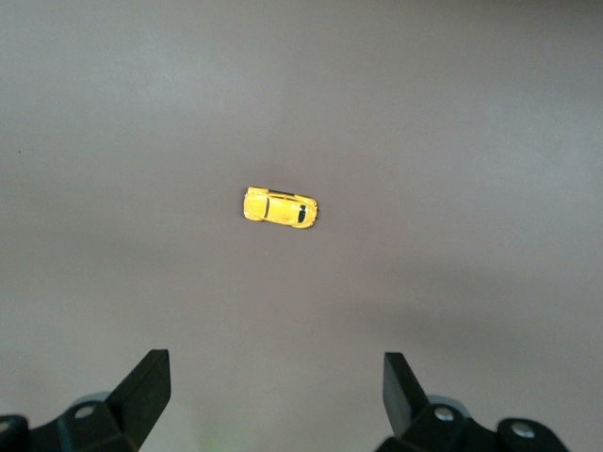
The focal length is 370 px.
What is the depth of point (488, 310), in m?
0.55
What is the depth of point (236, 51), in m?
0.51
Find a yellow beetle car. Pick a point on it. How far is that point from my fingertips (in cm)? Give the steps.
Where the fingertips would meet: at (279, 360), depth ≈ 16.4 cm
Yellow beetle car: at (281, 206), depth ≈ 50.6 cm
Forward = object depth - fingertip depth = 50.6 - 16.4 = 34.2 cm
Right of the fingertips ≈ -2.0 cm
Down from the fingertips ≈ -8.8 cm
Distance = √(forward² + right² + down²) = √(34.2² + (-2.0)² + (-8.8)²) = 35.4 cm
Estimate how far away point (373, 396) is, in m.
0.59
